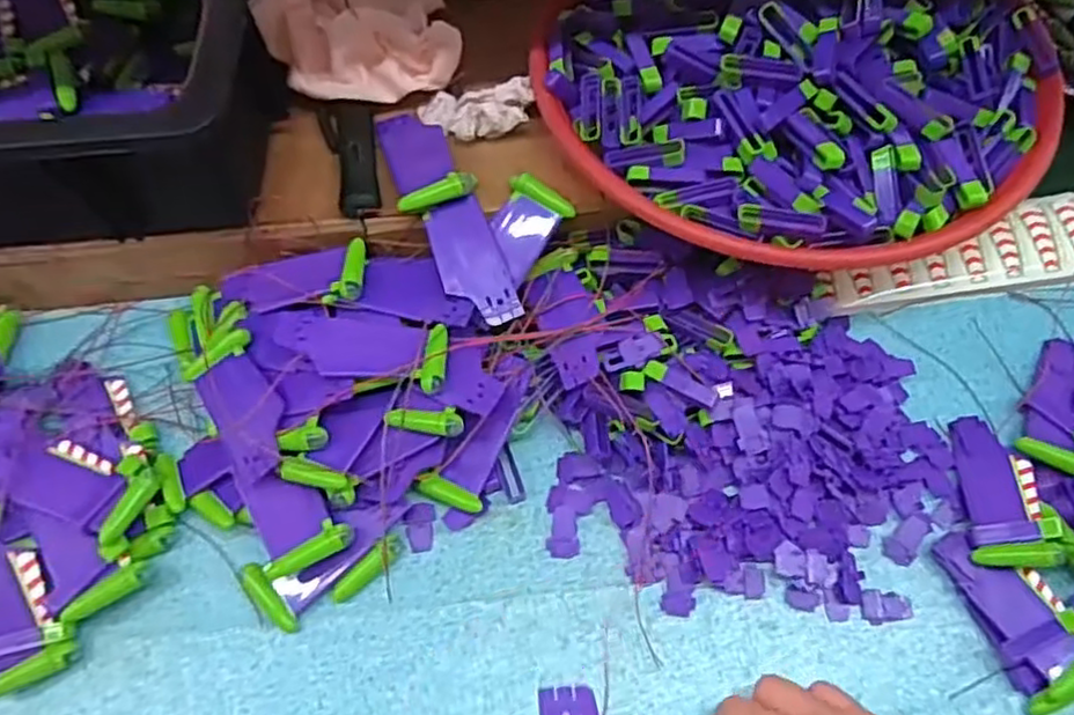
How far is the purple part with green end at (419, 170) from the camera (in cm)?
45.1
